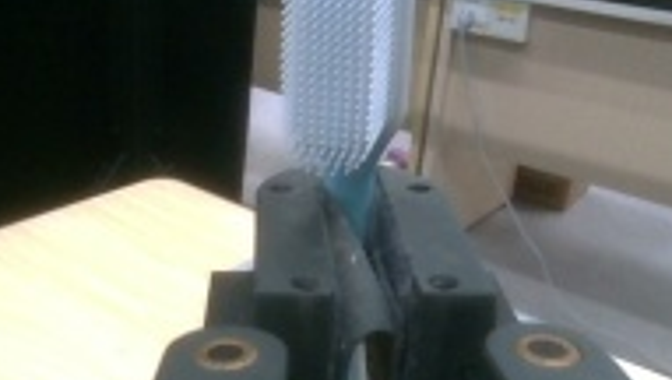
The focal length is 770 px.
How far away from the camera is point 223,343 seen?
0.071 m

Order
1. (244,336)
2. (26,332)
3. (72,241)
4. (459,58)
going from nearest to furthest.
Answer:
1. (244,336)
2. (26,332)
3. (72,241)
4. (459,58)

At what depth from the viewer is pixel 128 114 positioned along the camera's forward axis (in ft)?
5.004

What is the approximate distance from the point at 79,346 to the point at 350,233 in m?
0.383

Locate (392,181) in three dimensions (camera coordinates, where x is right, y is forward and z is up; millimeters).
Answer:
(8, 107, 1)

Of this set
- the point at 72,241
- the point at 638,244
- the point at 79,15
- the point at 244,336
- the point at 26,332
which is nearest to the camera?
the point at 244,336

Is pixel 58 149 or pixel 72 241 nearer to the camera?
pixel 72 241

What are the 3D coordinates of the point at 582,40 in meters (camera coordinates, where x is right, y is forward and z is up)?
(0.460, 1.480, 0.283)

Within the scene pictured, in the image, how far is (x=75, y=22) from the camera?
4.677ft

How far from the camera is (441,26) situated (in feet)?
5.294

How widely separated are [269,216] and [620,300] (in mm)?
1863

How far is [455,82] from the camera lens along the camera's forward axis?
1.654 m

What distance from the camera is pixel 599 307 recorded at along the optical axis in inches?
69.95

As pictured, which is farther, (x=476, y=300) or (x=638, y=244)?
(x=638, y=244)

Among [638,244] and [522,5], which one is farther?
[638,244]

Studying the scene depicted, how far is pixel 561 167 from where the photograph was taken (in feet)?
5.222

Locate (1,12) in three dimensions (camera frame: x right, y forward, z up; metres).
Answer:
(-0.591, 1.299, 0.314)

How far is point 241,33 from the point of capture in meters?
1.387

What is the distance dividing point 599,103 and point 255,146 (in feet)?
4.155

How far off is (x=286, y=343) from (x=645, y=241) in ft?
7.216

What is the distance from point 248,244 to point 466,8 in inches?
44.55

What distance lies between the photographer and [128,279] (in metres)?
0.510
